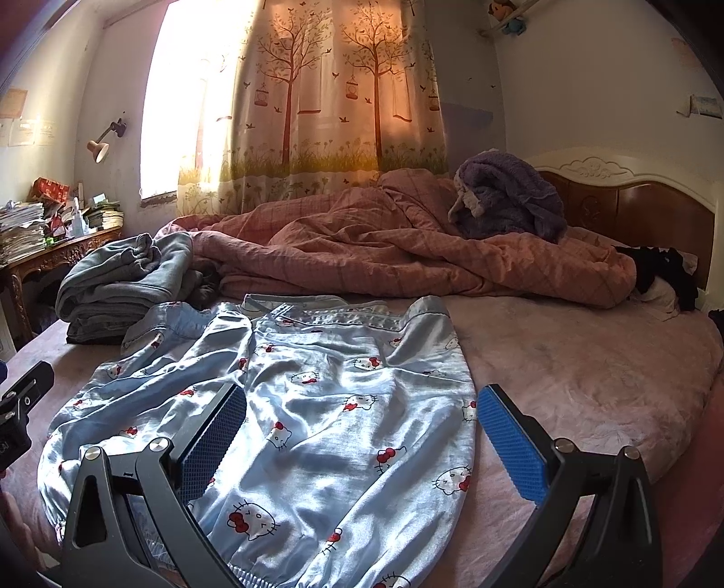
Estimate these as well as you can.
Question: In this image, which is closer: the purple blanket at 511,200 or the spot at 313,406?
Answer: spot at 313,406

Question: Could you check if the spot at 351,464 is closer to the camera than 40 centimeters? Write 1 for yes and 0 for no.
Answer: 1

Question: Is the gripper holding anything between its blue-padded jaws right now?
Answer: No, nothing is gripped

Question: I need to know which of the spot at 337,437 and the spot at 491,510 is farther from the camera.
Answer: spot at 337,437

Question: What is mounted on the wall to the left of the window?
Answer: A small lamp

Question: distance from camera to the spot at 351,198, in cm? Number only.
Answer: 97.4

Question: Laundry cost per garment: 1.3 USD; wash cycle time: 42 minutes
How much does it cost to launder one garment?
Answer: It costs 1.3 USD to launder one garment.

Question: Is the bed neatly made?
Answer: No, it's messy

